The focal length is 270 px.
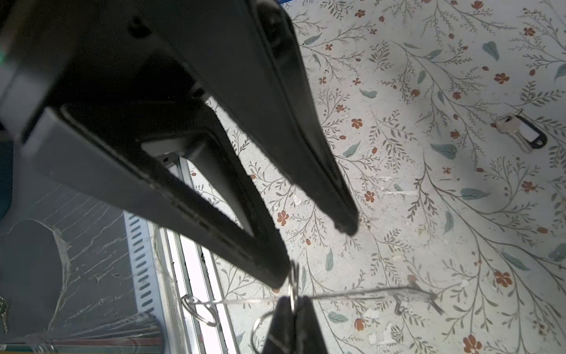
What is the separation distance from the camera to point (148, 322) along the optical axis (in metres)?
0.39

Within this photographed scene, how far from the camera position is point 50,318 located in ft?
1.47

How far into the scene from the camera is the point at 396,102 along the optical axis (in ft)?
1.24

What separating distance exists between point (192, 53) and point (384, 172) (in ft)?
1.11

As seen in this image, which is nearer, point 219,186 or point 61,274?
point 219,186

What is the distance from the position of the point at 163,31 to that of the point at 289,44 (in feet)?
0.16

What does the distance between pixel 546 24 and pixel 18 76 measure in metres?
0.54

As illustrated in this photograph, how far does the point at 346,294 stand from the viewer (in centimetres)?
33.3

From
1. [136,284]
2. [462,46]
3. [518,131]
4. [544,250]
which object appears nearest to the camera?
[544,250]

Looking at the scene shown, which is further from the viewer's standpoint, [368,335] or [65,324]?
[65,324]

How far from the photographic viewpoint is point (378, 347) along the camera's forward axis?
309 mm

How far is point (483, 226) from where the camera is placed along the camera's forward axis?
12.09 inches

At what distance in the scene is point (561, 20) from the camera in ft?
1.11

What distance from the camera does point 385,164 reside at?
360 mm

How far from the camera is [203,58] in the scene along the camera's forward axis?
0.198 feet

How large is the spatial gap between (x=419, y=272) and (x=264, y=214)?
283mm

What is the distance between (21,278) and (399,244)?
2.015 ft

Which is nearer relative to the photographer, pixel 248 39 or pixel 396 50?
pixel 248 39

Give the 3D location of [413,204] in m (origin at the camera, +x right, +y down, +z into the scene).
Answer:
(0.166, 0.032, 0.336)

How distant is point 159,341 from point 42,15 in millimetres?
410

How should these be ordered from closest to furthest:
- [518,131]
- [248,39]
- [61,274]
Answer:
1. [248,39]
2. [518,131]
3. [61,274]

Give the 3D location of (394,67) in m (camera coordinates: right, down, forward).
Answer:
(0.171, -0.158, 0.394)

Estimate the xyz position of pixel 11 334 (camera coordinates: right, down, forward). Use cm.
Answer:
(-43.0, 23.3, 46.2)
